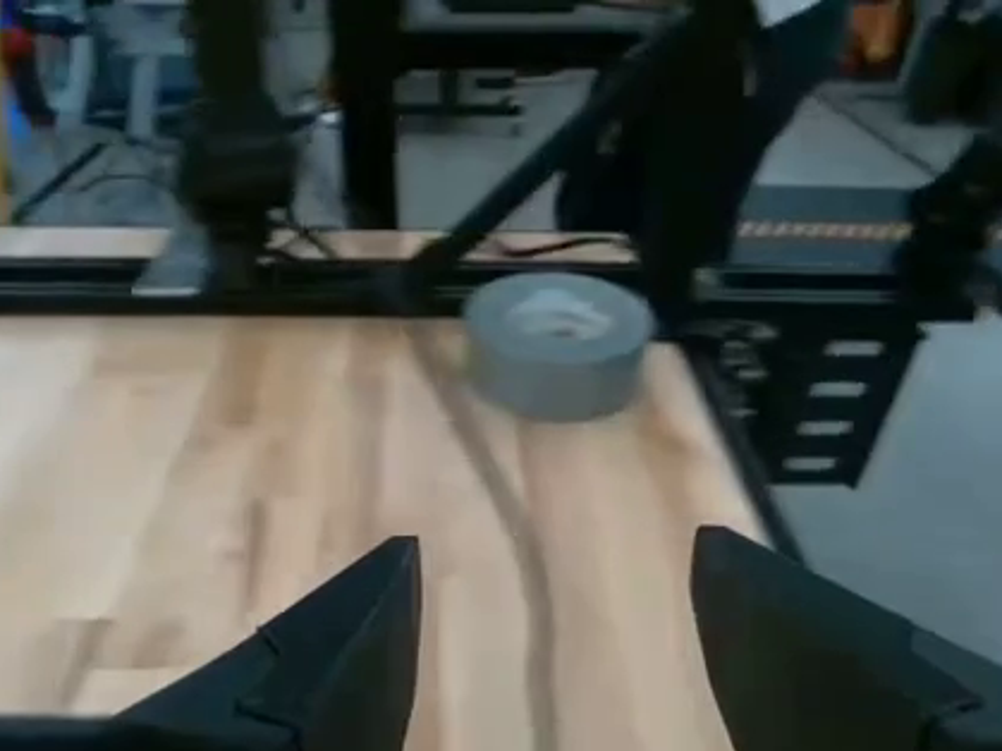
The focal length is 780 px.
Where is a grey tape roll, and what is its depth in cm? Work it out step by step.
Location: (558, 326)
Endpoints: (469, 346), (646, 346)
Apparent size = 646 − 469 = 177 px
Real size ≈ 12.4 cm
Distance from the camera = focal length × real size ÷ apparent size = 780 × 12.4 ÷ 177 = 54.6 cm
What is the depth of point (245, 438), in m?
0.521
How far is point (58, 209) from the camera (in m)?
2.409
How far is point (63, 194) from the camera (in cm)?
249.6
